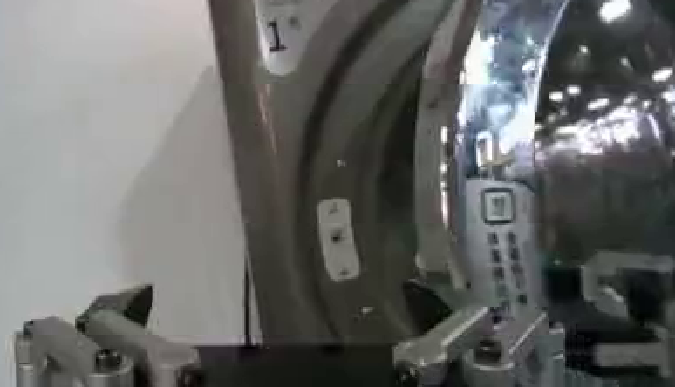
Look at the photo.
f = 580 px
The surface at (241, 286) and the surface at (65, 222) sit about 46 cm from each other.
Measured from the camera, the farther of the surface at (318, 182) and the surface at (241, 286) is the surface at (241, 286).
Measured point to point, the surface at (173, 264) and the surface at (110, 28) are 61 cm apart.
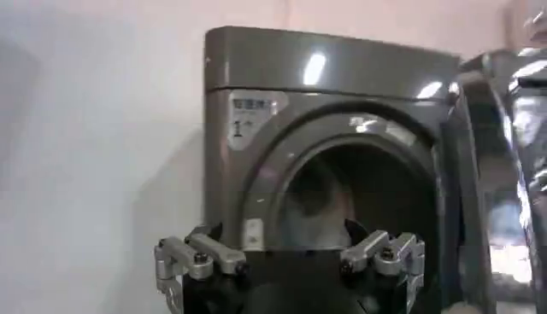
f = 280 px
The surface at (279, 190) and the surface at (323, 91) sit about 26 cm from each other.
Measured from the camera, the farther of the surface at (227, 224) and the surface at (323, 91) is the surface at (323, 91).
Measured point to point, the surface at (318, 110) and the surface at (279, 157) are 15 cm apart.
